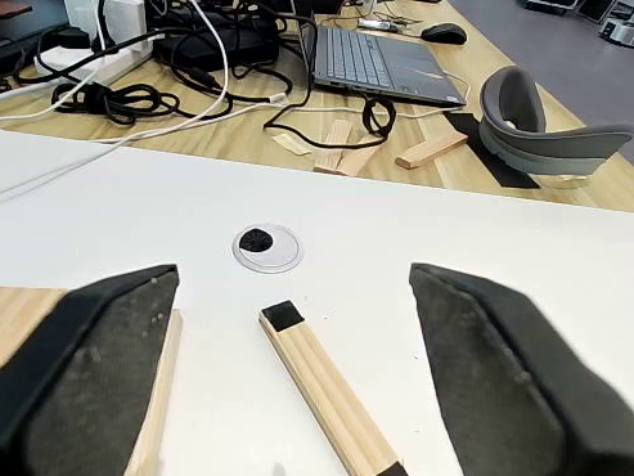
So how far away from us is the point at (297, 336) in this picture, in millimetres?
Approx. 239 mm.
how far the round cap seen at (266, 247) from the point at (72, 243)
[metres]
Approx. 0.143 m.
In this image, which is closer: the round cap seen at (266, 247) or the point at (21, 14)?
The round cap seen at (266, 247).
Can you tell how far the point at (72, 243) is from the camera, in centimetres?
Approx. 27.8 cm.
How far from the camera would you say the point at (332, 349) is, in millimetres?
Approx. 246 mm.
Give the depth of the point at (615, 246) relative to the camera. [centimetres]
Approx. 37.6 cm.
